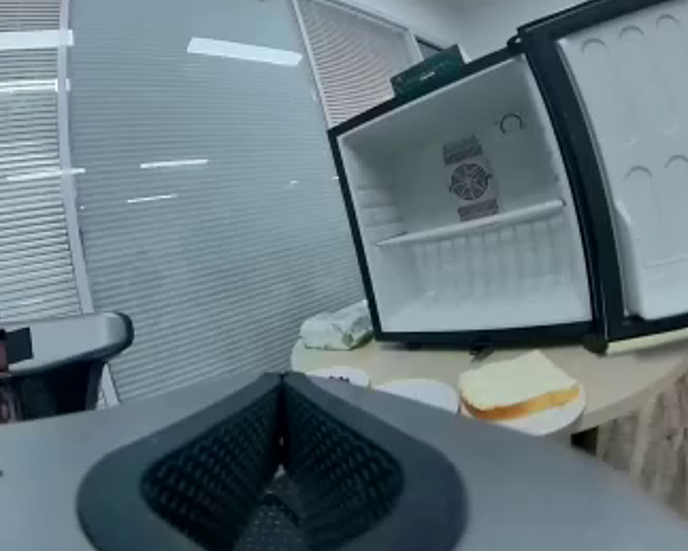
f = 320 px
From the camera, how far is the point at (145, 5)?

Approx. 85.1 centimeters.

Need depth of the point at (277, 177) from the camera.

Approx. 123.6 centimeters.

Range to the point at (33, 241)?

Approx. 66.4 centimeters.

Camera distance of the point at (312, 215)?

Approx. 133.7 centimeters.

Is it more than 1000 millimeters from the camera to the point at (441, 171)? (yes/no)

No.

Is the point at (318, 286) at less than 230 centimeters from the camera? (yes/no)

Yes.

